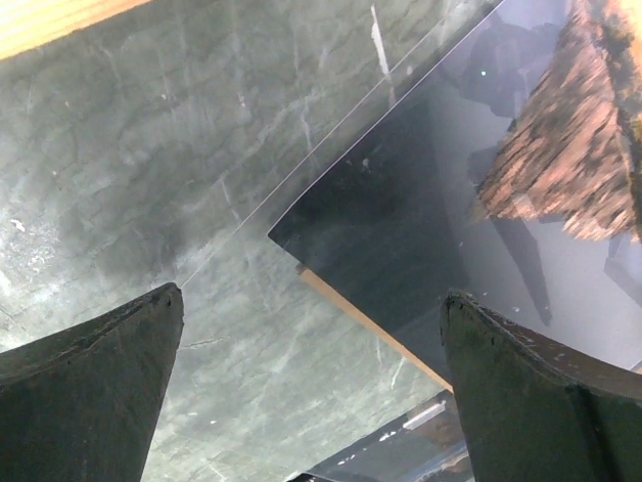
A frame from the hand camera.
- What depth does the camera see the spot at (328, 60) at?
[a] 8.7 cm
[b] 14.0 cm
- b
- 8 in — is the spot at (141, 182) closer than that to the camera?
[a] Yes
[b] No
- a
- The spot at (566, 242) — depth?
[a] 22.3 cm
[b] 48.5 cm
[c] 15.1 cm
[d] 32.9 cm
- a
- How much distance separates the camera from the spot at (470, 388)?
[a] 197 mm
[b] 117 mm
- b
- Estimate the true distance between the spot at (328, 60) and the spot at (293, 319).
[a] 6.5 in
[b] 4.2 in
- b
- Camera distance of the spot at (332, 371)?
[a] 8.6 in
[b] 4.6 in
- a
